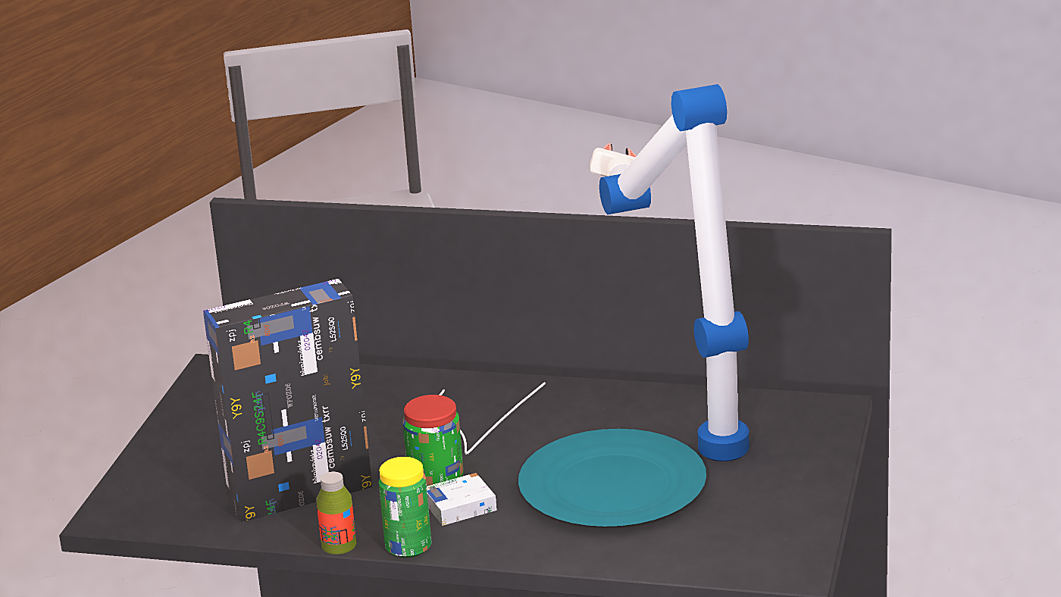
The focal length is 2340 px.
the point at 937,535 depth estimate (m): 4.84
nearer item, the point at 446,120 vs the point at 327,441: point at 327,441
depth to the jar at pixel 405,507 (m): 3.10
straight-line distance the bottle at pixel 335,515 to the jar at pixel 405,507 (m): 0.10
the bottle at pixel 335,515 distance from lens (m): 3.14
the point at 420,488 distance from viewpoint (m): 3.10
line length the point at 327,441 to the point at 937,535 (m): 1.97
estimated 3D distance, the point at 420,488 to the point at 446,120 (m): 4.00
